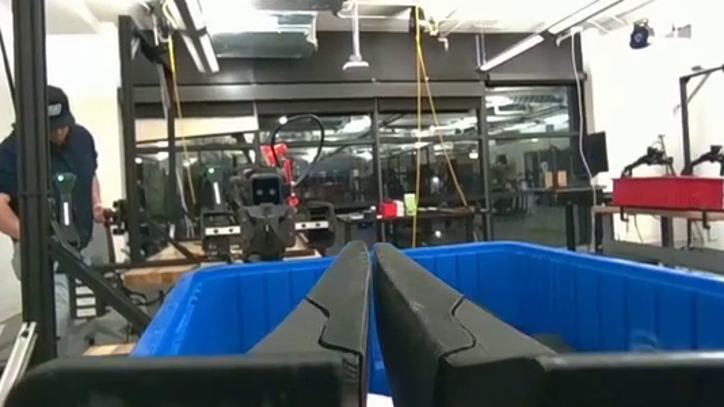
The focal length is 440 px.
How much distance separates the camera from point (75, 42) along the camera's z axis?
3.661m

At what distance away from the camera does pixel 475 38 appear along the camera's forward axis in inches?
220.74

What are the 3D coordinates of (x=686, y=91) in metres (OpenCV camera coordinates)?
(3.372, -1.167, 4.687)

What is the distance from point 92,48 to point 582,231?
5.400 metres

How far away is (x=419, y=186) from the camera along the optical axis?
5.672 meters

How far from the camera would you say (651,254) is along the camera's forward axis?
3.352 m

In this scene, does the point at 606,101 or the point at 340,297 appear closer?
the point at 340,297

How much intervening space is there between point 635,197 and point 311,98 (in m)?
3.486

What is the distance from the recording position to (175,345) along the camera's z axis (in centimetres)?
30.4

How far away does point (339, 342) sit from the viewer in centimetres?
6.2

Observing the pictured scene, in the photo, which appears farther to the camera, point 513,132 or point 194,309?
point 513,132

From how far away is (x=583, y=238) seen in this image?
515.4 centimetres

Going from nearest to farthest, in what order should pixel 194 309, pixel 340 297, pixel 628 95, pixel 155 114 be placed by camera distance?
pixel 340 297 → pixel 194 309 → pixel 155 114 → pixel 628 95

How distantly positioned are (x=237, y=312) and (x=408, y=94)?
5.255 m

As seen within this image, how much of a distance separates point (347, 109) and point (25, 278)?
4916 mm

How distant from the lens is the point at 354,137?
5488 mm

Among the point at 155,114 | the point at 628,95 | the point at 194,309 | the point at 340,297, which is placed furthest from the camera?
the point at 628,95

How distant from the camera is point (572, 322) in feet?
1.665

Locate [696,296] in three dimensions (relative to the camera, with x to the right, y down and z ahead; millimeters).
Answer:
(270, 75, 373)

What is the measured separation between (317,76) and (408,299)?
17.950 feet

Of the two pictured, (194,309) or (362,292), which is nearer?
(362,292)

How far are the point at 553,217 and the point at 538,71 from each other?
1897 millimetres

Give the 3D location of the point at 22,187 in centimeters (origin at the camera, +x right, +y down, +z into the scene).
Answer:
(-52.3, -2.3, 64.4)
